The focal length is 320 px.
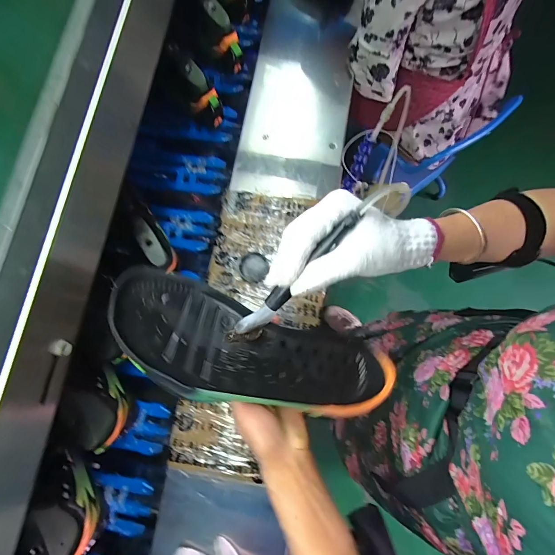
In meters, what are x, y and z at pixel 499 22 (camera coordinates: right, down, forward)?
(0.471, -0.541, 0.696)

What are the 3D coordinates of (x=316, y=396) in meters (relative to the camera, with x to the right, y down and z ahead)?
(0.040, 0.122, 0.325)

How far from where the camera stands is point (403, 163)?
989mm

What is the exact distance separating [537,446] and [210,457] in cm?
53.2

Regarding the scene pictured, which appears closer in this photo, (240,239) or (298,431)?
(298,431)

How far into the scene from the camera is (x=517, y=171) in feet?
4.762

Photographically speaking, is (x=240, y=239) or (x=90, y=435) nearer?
(x=90, y=435)

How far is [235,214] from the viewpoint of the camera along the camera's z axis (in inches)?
27.40

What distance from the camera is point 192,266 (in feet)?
2.928

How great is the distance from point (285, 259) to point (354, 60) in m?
0.708

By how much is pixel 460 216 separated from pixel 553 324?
139mm

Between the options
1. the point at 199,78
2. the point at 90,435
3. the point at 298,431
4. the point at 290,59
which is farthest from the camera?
the point at 290,59

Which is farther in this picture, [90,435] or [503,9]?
[503,9]

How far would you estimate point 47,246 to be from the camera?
27.9 cm

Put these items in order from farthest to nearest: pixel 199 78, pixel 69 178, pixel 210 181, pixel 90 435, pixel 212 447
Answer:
pixel 210 181 > pixel 199 78 > pixel 212 447 > pixel 90 435 > pixel 69 178

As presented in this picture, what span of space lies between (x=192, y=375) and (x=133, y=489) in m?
0.473

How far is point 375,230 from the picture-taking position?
0.282 meters

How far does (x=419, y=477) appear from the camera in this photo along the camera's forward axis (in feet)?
1.164

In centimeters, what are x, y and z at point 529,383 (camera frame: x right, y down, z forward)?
(16.9, 7.1, 21.4)

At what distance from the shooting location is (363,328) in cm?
66.1

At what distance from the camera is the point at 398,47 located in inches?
28.47

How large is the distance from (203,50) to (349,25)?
0.463m

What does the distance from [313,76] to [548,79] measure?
82.7 centimetres
